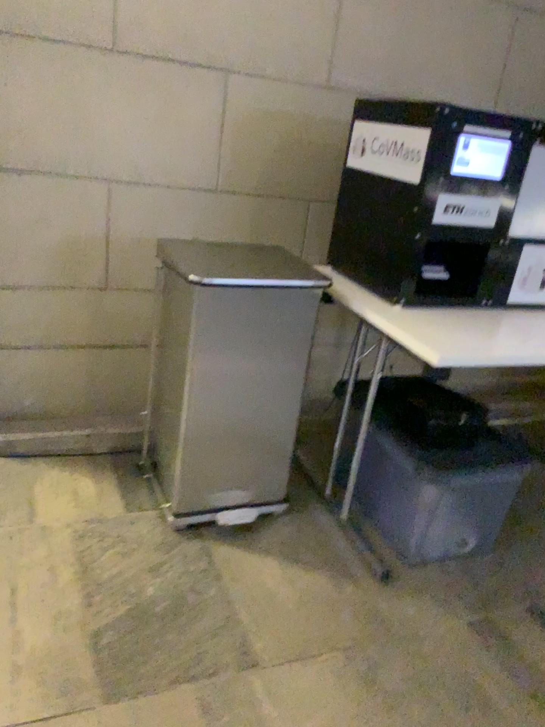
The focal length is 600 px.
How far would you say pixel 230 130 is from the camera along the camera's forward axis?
2.11 m

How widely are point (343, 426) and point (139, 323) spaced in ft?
2.86

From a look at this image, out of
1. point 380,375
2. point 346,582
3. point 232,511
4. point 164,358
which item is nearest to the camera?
point 346,582

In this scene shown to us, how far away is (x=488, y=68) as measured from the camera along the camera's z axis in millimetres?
2365

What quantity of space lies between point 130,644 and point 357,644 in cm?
54

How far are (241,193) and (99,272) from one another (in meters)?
0.59

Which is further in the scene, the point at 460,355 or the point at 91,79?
the point at 91,79

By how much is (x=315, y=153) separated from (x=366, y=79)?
319 millimetres

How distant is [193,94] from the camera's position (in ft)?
6.63

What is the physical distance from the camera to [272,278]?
5.23ft

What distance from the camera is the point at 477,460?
1.74 metres

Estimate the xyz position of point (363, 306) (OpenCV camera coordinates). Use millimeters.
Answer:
(246, -131, 1608)

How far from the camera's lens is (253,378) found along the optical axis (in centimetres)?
162

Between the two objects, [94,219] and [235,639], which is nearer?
[235,639]

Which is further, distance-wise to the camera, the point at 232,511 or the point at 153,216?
the point at 153,216

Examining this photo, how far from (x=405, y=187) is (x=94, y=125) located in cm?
105

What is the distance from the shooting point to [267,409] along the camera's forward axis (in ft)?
5.59

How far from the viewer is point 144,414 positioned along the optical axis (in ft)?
7.20

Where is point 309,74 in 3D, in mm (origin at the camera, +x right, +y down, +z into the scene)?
(135, -999, 2131)

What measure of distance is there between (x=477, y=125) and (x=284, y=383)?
2.74 ft

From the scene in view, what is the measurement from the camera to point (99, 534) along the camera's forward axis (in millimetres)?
1688

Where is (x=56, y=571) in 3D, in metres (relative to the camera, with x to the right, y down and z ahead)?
(-0.55, 0.55, 1.53)

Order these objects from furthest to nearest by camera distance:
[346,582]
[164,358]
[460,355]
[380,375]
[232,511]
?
1. [380,375]
2. [164,358]
3. [232,511]
4. [346,582]
5. [460,355]
